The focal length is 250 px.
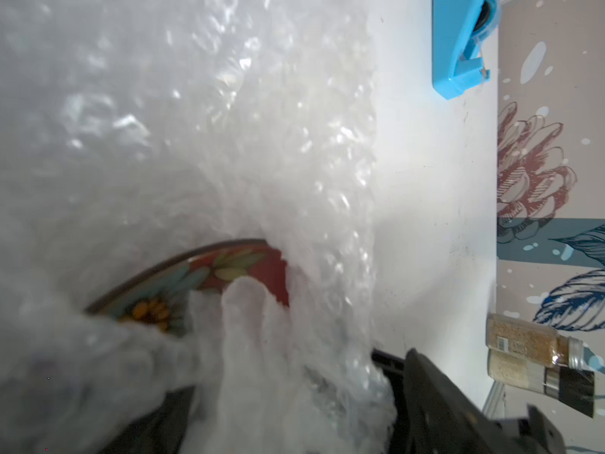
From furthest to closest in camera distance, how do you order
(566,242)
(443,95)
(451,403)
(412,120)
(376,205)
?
(566,242) > (443,95) > (412,120) > (376,205) > (451,403)

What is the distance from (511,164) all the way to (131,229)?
0.67 metres

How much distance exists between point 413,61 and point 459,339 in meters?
0.33

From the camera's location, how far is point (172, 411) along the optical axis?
2.71 inches

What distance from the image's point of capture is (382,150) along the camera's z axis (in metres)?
0.20

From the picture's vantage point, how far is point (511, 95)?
50.7 centimetres

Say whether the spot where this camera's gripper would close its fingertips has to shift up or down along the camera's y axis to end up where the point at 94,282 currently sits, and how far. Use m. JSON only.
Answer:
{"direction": "up", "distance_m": 0.033}

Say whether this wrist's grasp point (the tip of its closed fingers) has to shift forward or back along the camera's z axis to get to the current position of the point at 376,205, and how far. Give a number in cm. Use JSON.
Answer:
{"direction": "forward", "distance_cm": 9.7}

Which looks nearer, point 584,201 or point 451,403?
point 451,403

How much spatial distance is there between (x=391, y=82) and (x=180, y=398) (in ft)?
0.74

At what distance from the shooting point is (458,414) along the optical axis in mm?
66

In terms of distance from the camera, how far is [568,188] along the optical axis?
1.539 feet

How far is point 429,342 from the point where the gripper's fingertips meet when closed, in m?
0.23

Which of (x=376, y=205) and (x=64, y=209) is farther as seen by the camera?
(x=376, y=205)

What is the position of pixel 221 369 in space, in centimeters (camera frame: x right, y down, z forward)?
(-3.0, 4.9, 9.4)

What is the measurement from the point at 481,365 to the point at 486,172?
310mm

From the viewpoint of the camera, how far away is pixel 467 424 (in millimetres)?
64

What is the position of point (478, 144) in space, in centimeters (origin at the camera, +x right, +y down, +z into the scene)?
(27.2, -12.0, 38.5)

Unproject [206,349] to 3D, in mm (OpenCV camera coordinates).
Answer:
(-35, 42, 95)

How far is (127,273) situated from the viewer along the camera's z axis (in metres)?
0.09

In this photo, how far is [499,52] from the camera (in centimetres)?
51.1

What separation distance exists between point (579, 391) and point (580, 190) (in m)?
0.32

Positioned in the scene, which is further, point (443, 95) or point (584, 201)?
point (584, 201)

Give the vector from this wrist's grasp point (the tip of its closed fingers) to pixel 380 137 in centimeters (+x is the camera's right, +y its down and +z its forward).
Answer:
(5.8, -11.4, 9.8)

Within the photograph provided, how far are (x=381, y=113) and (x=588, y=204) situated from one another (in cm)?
53.4

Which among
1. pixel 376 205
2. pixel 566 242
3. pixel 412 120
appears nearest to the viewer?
pixel 376 205

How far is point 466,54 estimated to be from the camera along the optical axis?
24.7 cm
